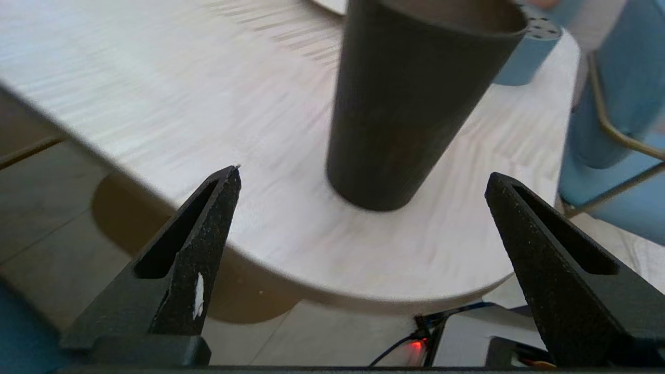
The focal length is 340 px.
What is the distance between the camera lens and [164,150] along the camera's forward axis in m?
0.215

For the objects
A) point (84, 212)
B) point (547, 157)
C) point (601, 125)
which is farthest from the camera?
point (84, 212)

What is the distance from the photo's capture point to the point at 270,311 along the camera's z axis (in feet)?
3.027

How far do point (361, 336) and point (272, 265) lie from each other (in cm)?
85.3

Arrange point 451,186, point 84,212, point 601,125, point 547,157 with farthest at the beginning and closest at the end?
point 84,212 → point 601,125 → point 547,157 → point 451,186

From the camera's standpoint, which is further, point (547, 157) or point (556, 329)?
point (547, 157)

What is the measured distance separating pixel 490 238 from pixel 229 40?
291mm

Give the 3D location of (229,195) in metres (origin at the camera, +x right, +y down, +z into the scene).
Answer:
(-0.035, 0.001, 0.116)

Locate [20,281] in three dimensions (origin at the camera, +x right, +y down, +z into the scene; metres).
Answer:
(-0.808, 0.231, 0.875)

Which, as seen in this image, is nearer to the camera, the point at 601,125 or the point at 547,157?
the point at 547,157

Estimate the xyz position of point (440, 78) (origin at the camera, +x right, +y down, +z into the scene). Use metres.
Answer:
(0.044, -0.046, 0.138)

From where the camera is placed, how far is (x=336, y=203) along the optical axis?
0.691 ft

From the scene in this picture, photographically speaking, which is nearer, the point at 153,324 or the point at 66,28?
the point at 153,324

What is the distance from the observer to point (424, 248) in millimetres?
198

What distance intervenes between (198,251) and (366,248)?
4.62 inches

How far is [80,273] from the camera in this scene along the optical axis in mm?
915

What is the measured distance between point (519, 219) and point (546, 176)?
7.97 inches

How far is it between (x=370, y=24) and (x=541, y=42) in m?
0.290

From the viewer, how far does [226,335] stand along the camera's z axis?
2.800ft

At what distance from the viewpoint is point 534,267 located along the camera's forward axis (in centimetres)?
9.2

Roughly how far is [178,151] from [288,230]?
9.2cm

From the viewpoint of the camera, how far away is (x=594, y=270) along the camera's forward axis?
82mm

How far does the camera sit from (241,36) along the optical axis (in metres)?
0.341
